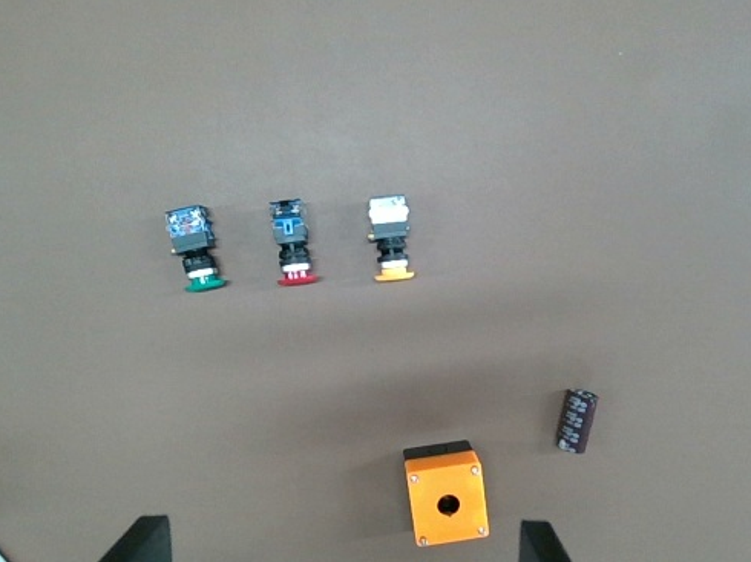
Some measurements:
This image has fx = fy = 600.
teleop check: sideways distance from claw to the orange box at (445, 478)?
I'd say 6.7 centimetres right.
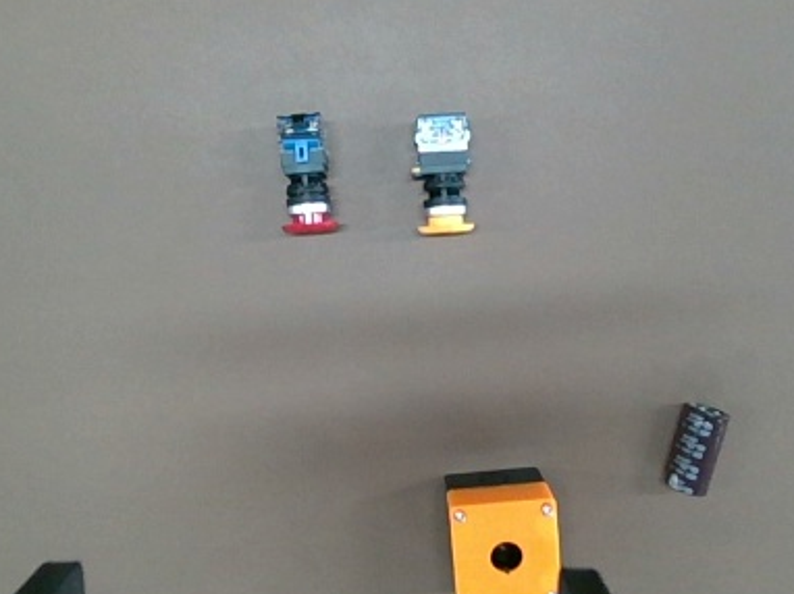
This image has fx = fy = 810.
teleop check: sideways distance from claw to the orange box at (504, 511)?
I'd say 9.7 centimetres right.
